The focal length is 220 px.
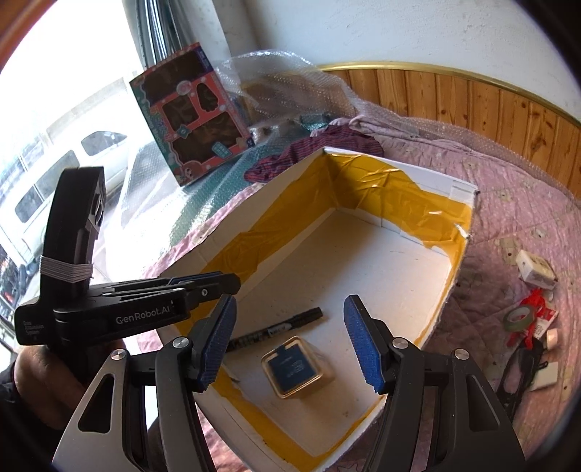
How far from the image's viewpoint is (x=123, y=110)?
9.257ft

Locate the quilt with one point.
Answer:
(516, 203)

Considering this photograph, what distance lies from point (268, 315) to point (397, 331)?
16.0 cm

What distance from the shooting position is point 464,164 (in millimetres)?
400

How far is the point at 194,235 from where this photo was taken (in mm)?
448

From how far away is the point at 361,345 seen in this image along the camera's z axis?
3.48 inches

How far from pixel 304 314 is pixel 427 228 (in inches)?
7.88

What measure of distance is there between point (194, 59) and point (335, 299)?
842 mm

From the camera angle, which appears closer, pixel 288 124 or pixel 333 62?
pixel 333 62

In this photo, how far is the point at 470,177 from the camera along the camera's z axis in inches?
14.35

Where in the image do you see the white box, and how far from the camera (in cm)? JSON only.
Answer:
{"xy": [463, 189], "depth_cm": 18.8}

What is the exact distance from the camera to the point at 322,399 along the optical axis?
18.8 cm

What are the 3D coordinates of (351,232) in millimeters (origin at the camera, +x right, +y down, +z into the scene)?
(99, -12, 339)

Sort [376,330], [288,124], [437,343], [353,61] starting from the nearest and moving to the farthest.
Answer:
1. [376,330]
2. [437,343]
3. [353,61]
4. [288,124]

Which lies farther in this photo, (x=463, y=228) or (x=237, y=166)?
(x=237, y=166)

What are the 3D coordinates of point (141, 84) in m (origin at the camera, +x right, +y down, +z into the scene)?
(-0.512, -0.548, 0.512)

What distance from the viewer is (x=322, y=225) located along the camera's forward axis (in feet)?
1.19

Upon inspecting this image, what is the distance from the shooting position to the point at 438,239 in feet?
0.84

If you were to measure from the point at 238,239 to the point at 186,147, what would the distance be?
0.56 metres

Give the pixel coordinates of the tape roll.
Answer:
[518,318]
